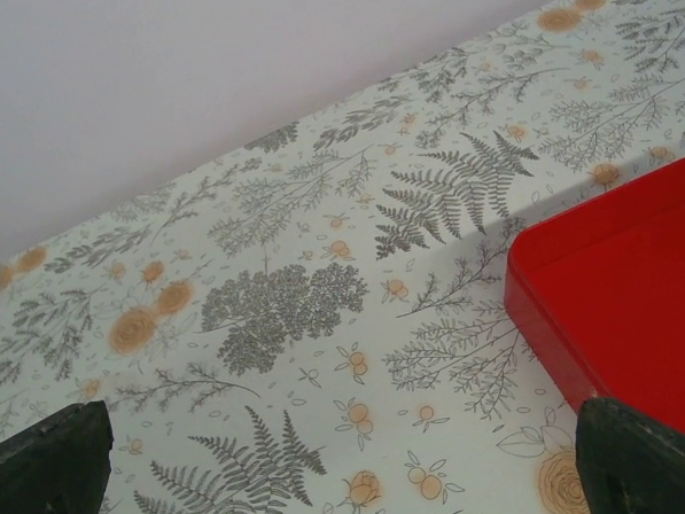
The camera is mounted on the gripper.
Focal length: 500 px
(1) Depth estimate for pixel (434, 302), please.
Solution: Close to 13.7 in.
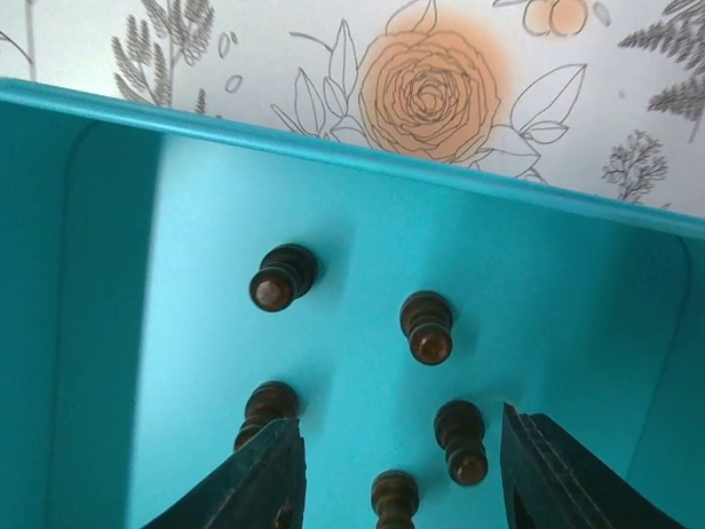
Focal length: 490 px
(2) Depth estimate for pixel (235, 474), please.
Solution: Close to 2.8 in.
